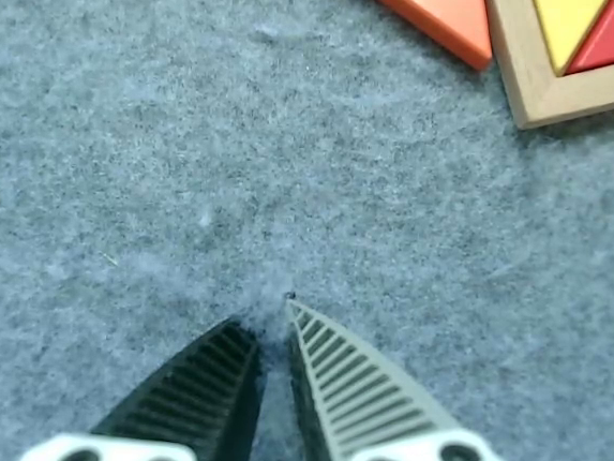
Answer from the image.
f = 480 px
How far back from the lens is the wooden tray at pixel (525, 75)? Answer in cm. Digits only.
Answer: 12.5
Is the camera more than 30 centimetres away from the spot at pixel (552, 178)?
Answer: Nope
At what distance from the camera does the spot at pixel (171, 302) appear? Answer in cm. Digits only.
Answer: 13.4
Checking: how far is the spot at pixel (394, 237) from my camera right now? Answer in cm. Digits only.
Answer: 13.1
How far does the spot at pixel (398, 119) lie from the point of view of this shot? Answer in cm. Digits only.
Answer: 13.4
Q: distance between the spot at pixel (171, 302) and the wooden tray at pixel (525, 75)? Answer in cm. Digits only.
Answer: 11.1
Need depth of the spot at pixel (146, 354) from the camera. Answer in cm. Digits only.
Answer: 13.4
